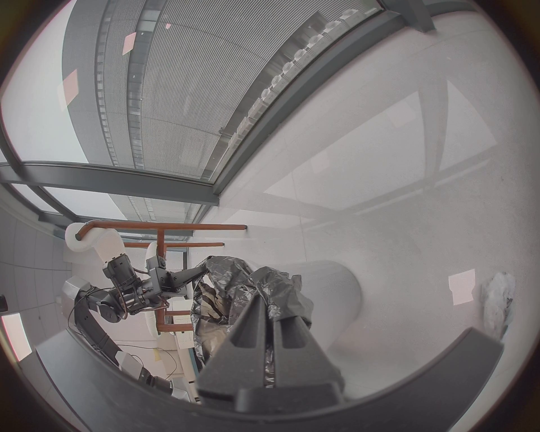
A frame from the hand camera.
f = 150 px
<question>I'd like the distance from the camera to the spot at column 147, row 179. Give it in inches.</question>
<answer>about 33.0 in</answer>
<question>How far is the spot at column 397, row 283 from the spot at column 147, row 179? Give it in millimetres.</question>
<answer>about 1352 mm</answer>
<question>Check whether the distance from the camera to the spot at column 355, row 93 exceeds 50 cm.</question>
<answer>no</answer>
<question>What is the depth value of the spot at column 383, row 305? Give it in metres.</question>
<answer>about 0.221 m</answer>
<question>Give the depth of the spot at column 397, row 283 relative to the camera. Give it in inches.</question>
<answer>about 8.2 in</answer>
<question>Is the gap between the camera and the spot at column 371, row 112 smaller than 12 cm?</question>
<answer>no</answer>
